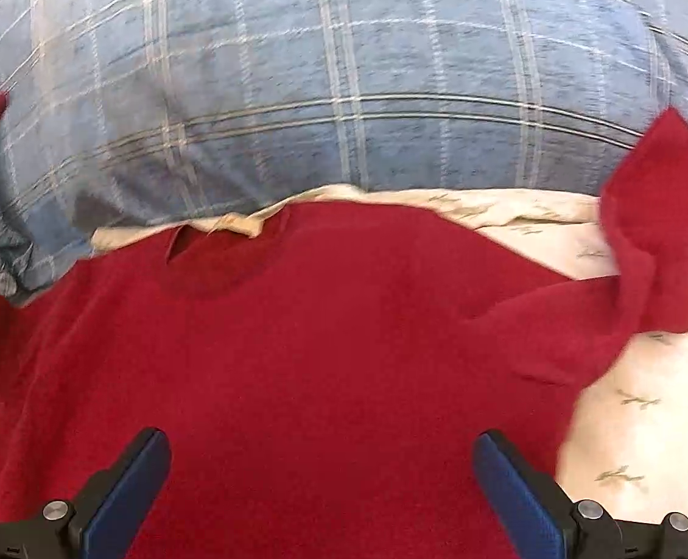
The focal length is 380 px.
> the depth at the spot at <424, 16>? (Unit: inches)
9.8 in
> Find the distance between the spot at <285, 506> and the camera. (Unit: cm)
12.0 cm
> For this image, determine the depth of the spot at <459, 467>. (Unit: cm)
11.9 cm
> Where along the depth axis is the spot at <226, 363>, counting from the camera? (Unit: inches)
6.9 in
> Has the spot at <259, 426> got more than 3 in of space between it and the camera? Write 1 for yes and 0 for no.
1
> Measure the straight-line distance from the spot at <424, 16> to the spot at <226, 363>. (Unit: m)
0.299 m
